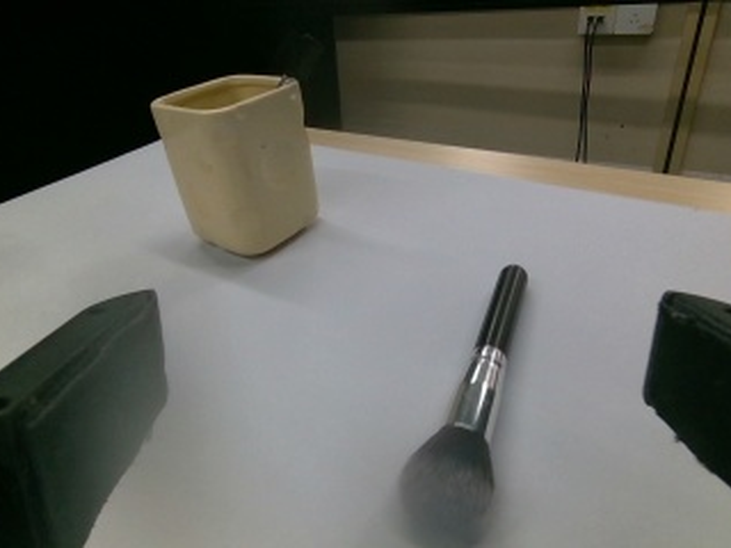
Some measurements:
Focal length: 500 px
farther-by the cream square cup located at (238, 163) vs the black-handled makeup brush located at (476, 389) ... 0.100 m
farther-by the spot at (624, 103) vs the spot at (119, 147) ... 0.395 m
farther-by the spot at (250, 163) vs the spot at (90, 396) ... 0.253 m
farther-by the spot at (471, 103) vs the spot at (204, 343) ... 1.223 m
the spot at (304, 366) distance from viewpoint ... 0.261 m
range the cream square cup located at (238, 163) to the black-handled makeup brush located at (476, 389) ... 0.202 m
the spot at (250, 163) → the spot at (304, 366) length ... 0.140 m
